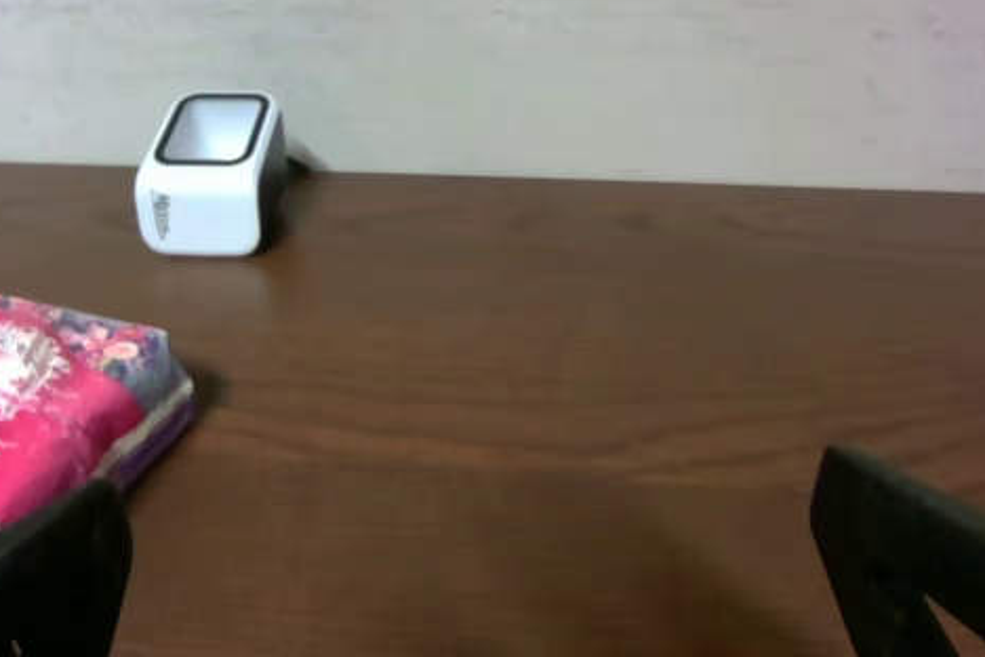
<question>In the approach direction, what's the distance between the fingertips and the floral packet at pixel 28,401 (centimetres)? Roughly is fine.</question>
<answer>16 cm more.</answer>
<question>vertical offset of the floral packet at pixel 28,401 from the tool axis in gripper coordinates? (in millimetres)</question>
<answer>You'd move 90 mm down.</answer>
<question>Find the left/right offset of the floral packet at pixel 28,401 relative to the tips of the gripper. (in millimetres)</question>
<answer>Best guess: 172 mm to the left.</answer>
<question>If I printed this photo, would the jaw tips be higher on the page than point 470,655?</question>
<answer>Yes.</answer>
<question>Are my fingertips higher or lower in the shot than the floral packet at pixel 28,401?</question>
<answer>In the shot, the fingertips appear lower than the floral packet at pixel 28,401.</answer>
